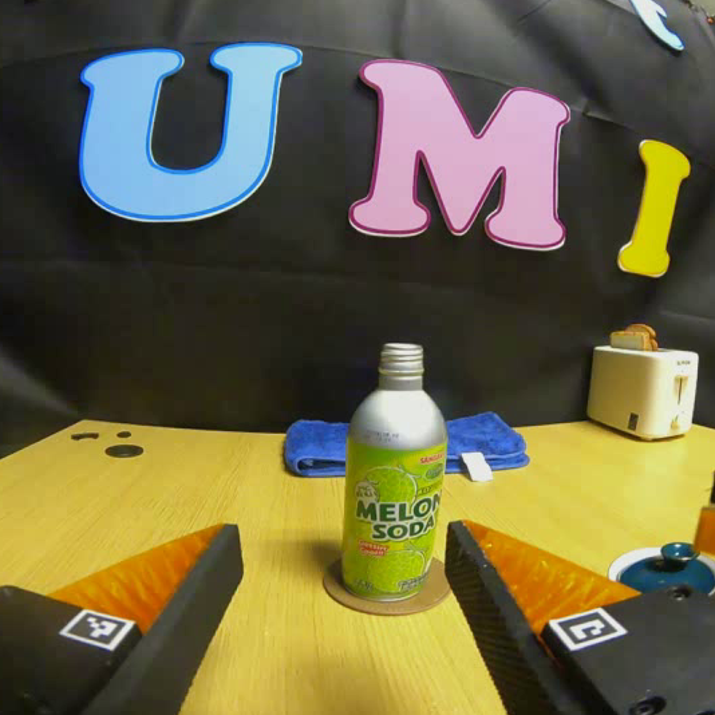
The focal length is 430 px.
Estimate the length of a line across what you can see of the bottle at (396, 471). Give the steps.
Actual span ≈ 5.7 cm
Edge pixels: (347, 469), (442, 474)
Span in the image = √((442 − 347)² + (474 − 469)²) = 95 px
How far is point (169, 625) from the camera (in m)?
0.07
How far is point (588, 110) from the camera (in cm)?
56.7
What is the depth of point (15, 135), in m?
0.46
